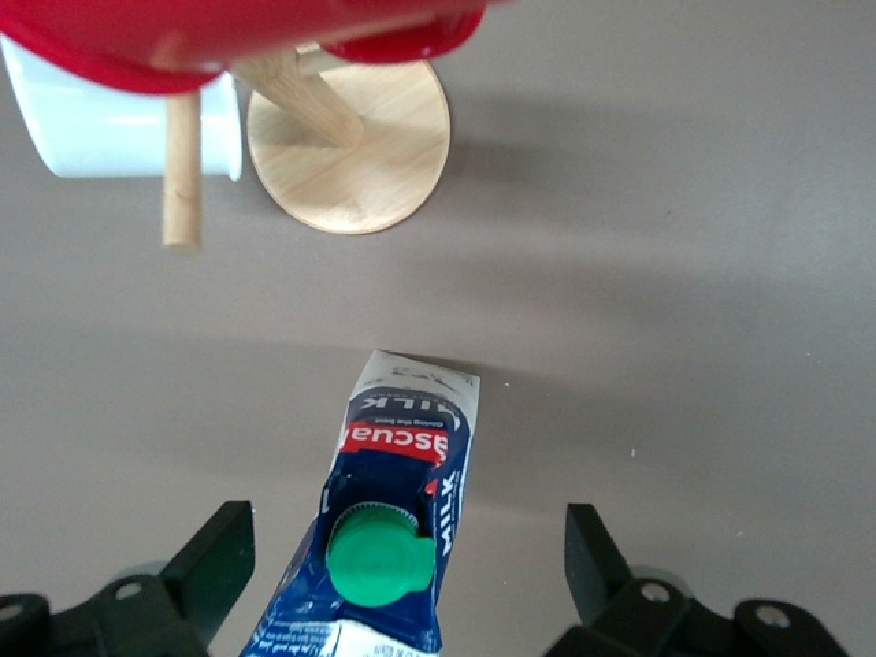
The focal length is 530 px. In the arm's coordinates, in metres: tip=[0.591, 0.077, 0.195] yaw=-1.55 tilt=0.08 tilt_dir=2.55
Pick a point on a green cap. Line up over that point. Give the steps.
Green cap: pixel (378, 561)
Spot straight below the gripper: (411, 525)
Offset right in the image: about -0.010 m
Offset up in the image: about -0.012 m
Image right, in the arm's axes = (cos(yaw), sin(yaw)) = (cos(-1.55), sin(-1.55)) = (0.021, -1.000)
Image up, in the arm's axes = (-sin(yaw), cos(yaw)) = (1.000, 0.021)
Move = offset right * image right + offset up * image up = -0.010 * (0.021, -1.000) + (-0.012) * (1.000, 0.021) = (-0.012, 0.010) m
Goal = tip + move = (0.591, 0.077) + (-0.012, 0.010) = (0.579, 0.087) m
Distance to move = sqrt((-0.012)^2 + 0.010^2) = 0.016 m
Lined up before moving (within 0.02 m)? 0.016 < 0.02, so yes
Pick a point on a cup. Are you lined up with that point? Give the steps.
Cup: pixel (92, 130)
Spot straight below the gripper: (411, 525)
Offset right in the image: about -0.107 m
Offset up in the image: about 0.130 m
Image right, in the arm's axes = (cos(yaw), sin(yaw)) = (cos(-1.55), sin(-1.55)) = (0.021, -1.000)
Image up, in the arm's axes = (-sin(yaw), cos(yaw)) = (1.000, 0.021)
Move = offset right * image right + offset up * image up = -0.107 * (0.021, -1.000) + 0.130 * (1.000, 0.021) = (0.128, 0.110) m
Goal = tip + move = (0.591, 0.077) + (0.128, 0.110) = (0.719, 0.187) m
Distance to move = sqrt(0.128^2 + 0.110^2) = 0.169 m
Lined up (within 0.02 m)? 0.169 >= 0.02, so no
